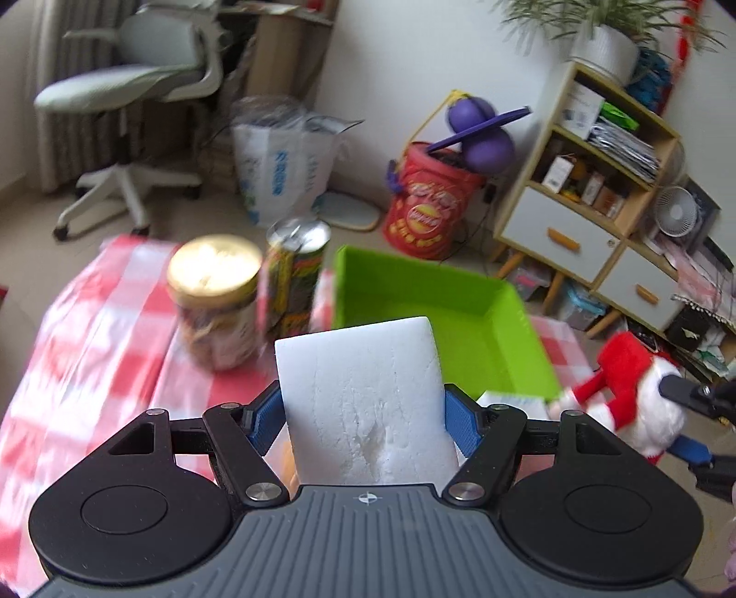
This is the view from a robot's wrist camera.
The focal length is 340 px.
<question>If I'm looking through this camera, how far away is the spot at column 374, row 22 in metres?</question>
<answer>0.896 m.</answer>
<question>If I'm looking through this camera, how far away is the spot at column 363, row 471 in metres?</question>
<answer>0.119 m.</answer>
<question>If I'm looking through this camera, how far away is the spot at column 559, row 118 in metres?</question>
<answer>0.727 m.</answer>
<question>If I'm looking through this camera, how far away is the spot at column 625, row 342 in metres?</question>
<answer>0.195 m.</answer>
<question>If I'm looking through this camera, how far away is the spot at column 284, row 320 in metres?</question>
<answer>0.332 m.</answer>
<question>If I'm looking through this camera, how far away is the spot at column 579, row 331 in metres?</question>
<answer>1.114 m.</answer>
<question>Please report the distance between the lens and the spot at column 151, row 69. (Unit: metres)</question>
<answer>0.616 m.</answer>
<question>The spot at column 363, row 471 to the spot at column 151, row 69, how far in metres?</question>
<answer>1.046 m.</answer>
